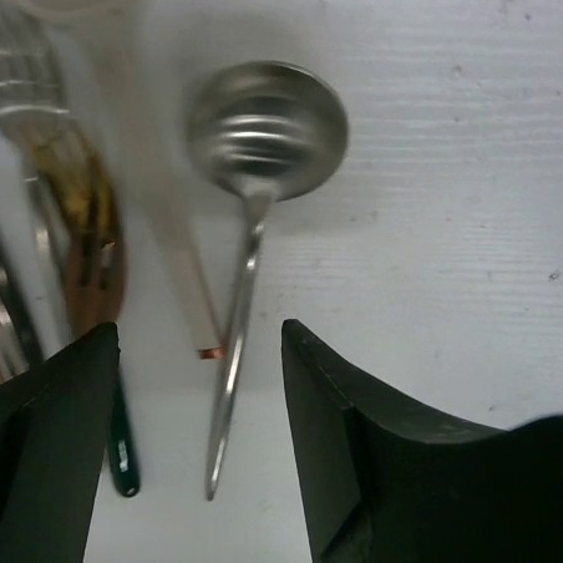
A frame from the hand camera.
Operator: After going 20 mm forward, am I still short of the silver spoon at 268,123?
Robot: yes
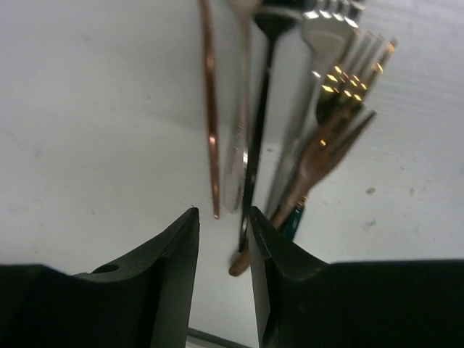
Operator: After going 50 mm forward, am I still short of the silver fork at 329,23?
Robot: yes
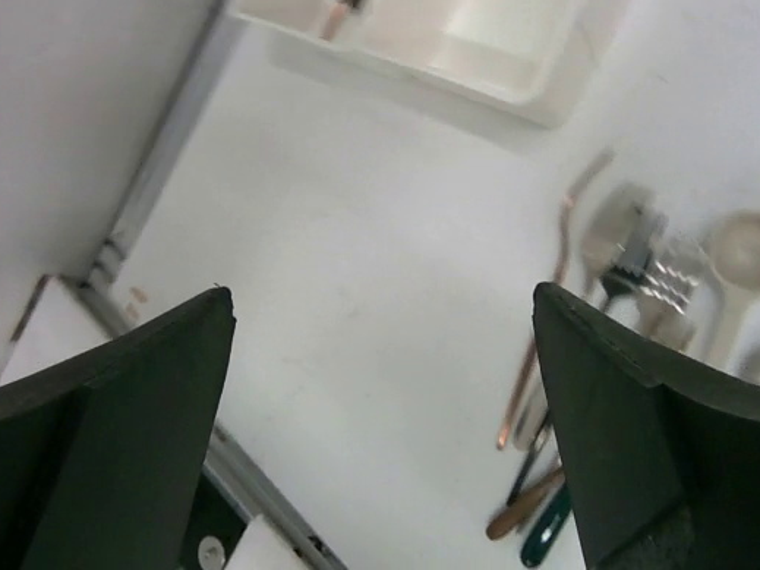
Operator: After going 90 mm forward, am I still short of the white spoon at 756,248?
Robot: yes
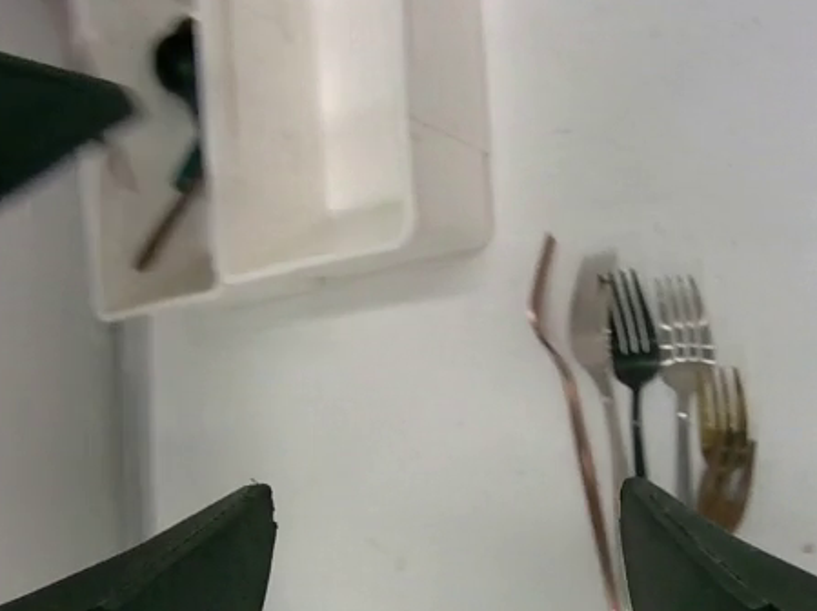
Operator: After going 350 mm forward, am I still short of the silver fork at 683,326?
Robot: no
